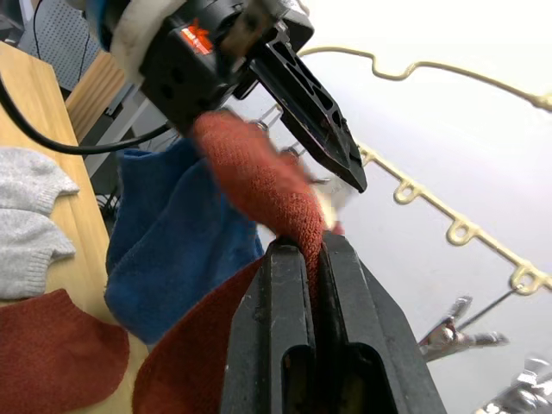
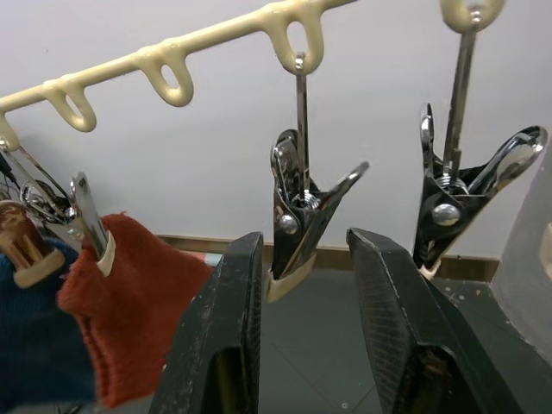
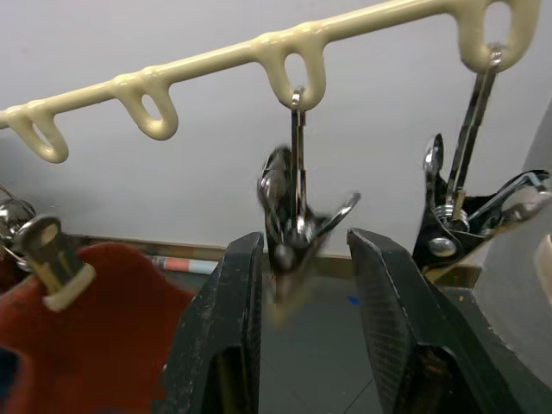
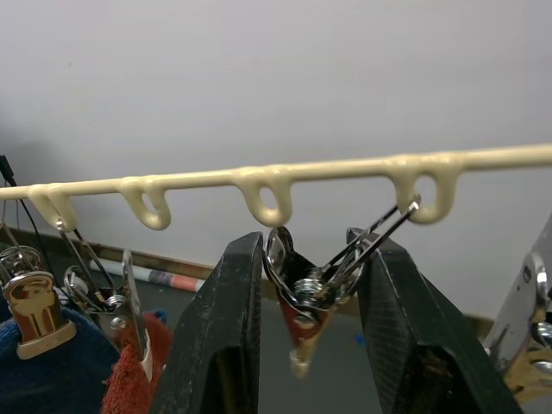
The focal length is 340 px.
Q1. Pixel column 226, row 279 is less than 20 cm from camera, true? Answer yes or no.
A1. yes

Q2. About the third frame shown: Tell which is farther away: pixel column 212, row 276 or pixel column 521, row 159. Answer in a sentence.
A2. In terms of distance to the camera, between pixel column 212, row 276 and pixel column 521, row 159 the larger belongs to pixel column 521, row 159.

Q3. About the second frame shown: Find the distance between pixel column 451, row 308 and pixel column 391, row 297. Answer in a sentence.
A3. The estimated distance from pixel column 391, row 297 to pixel column 451, row 308 is 1.2 cm.

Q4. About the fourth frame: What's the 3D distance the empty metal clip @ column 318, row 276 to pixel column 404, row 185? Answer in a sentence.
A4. Taking depth into account, the empty metal clip @ column 318, row 276 and pixel column 404, row 185 are 3.5 cm apart.

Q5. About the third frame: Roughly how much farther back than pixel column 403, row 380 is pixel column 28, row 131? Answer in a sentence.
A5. The front-to-back separation from pixel column 403, row 380 back to pixel column 28, row 131 is 6.8 cm.

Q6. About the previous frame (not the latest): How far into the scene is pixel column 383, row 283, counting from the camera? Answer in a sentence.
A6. Pixel column 383, row 283 appears at a camera distance of 7.6 cm.

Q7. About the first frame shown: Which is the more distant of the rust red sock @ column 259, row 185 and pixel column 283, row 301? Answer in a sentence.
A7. In terms of distance to the camera, between the rust red sock @ column 259, row 185 and pixel column 283, row 301 the larger belongs to the rust red sock @ column 259, row 185.

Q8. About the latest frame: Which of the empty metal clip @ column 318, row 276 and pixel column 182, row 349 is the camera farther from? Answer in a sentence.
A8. Of the empty metal clip @ column 318, row 276 and pixel column 182, row 349, the camera is farther from the empty metal clip @ column 318, row 276.

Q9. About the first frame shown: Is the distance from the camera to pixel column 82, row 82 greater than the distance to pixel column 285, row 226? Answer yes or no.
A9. yes

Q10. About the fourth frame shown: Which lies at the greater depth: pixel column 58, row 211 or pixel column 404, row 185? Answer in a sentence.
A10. Checking pixel column 58, row 211 against pixel column 404, row 185, the farther from the camera turns out to be pixel column 58, row 211.

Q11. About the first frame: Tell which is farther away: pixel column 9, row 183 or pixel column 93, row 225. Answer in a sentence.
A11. Comparing pixel column 9, row 183 with pixel column 93, row 225, the object at greater depth is pixel column 93, row 225.

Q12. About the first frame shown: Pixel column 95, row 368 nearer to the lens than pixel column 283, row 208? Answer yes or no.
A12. no

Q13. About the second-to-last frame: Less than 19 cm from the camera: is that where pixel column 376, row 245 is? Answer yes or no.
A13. yes

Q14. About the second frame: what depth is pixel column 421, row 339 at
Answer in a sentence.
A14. Looking through the camera, pixel column 421, row 339 is about 6.1 cm away.

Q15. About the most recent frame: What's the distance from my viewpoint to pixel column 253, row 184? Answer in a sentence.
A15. The distance between the lens and pixel column 253, row 184 is 7.0 cm.

